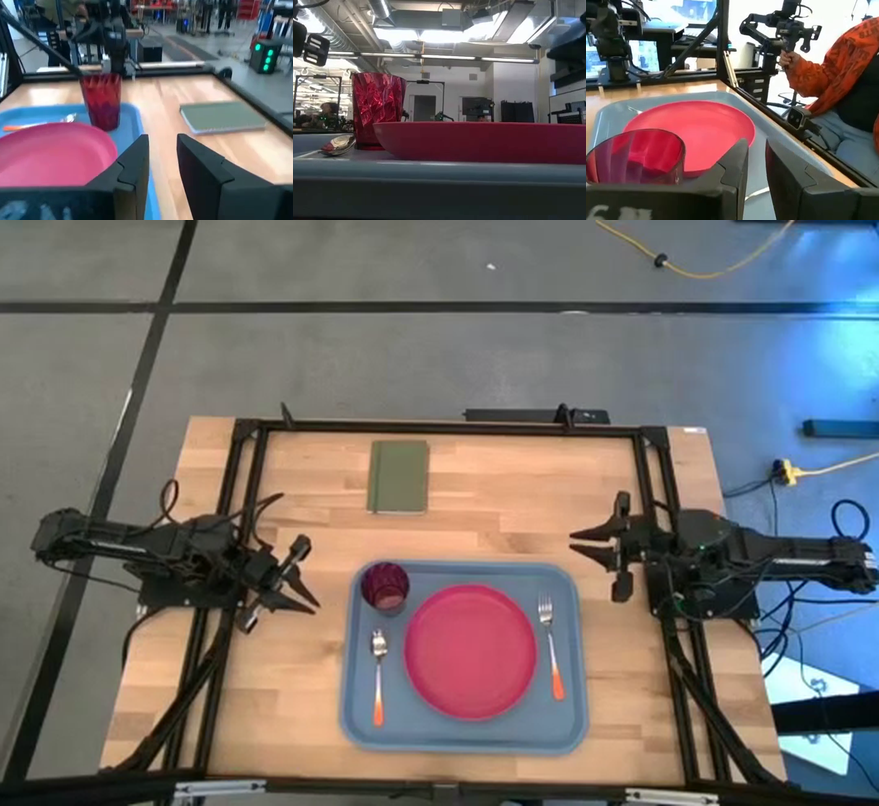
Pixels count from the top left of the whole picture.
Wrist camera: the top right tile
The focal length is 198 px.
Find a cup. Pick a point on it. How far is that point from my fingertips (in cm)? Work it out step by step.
Where the fingertips would meet: at (755, 146), depth: about 11.0 cm
Cup: at (635, 155), depth: about 24.5 cm
Forward = object depth - fingertip depth = 24.5 - 11.0 = 13.5 cm
Right of the fingertips: about -13.8 cm
Down from the fingertips: about 3.6 cm
Distance = sqrt(forward^2 + right^2 + down^2) = sqrt(13.5^2 + (-13.8)^2 + 3.6^2) = 19.6 cm
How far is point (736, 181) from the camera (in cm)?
6.1
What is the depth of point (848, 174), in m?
0.36
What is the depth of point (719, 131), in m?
0.48
